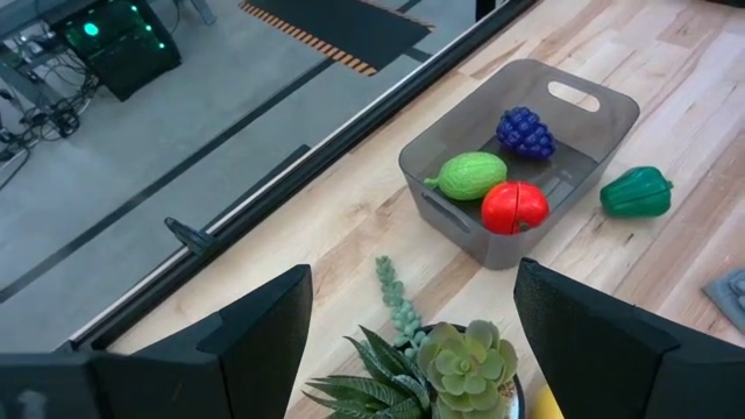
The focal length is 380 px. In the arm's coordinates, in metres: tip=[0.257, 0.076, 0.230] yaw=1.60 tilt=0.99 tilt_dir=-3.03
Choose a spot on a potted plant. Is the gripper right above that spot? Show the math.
Potted plant: pixel (440, 373)
Going straight down, the gripper lands at: (427, 392)
Gap right in the image ≈ 0.009 m
Gap up in the image ≈ 0.012 m
Image right, in the arm's axes = (cos(yaw), sin(yaw)) = (cos(1.60), sin(1.60)) = (-0.029, 1.000)
Image up, in the arm's axes = (-sin(yaw), cos(yaw)) = (-1.000, -0.029)
Move = gap right · image right + gap up · image up = 0.009 · (-0.029, 1.000) + 0.012 · (-1.000, -0.029) = (-0.012, 0.009) m
Goal = tip + move = (0.257, 0.076) + (-0.012, 0.009) = (0.245, 0.085) m
Distance to move = √((-0.012)² + 0.009²) = 0.015 m
Lined up (within 0.02 m)? 0.015 < 0.02, so yes
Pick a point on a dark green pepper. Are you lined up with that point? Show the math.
Dark green pepper: pixel (634, 197)
Going straight down, the gripper lands at: (427, 392)
Gap right in the image ≈ 0.198 m
Gap up in the image ≈ 0.159 m
Image right, in the arm's axes = (cos(yaw), sin(yaw)) = (cos(1.60), sin(1.60)) = (-0.029, 1.000)
Image up, in the arm's axes = (-sin(yaw), cos(yaw)) = (-1.000, -0.029)
Move = gap right · image right + gap up · image up = 0.198 · (-0.029, 1.000) + 0.159 · (-1.000, -0.029) = (-0.165, 0.193) m
Goal = tip + move = (0.257, 0.076) + (-0.165, 0.193) = (0.092, 0.269) m
Distance to move = √((-0.165)² + 0.193²) = 0.254 m
Lined up (within 0.02 m)? 0.254 ≥ 0.02, so no
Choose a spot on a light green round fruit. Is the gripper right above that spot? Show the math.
Light green round fruit: pixel (474, 170)
Going straight down, the gripper lands at: (427, 392)
Gap right in the image ≈ 0.062 m
Gap up in the image ≈ 0.203 m
Image right, in the arm's axes = (cos(yaw), sin(yaw)) = (cos(1.60), sin(1.60)) = (-0.029, 1.000)
Image up, in the arm's axes = (-sin(yaw), cos(yaw)) = (-1.000, -0.029)
Move = gap right · image right + gap up · image up = 0.062 · (-0.029, 1.000) + 0.203 · (-1.000, -0.029) = (-0.205, 0.056) m
Goal = tip + move = (0.257, 0.076) + (-0.205, 0.056) = (0.052, 0.132) m
Distance to move = √((-0.205)² + 0.056²) = 0.213 m
Lined up (within 0.02 m)? 0.213 ≥ 0.02, so no
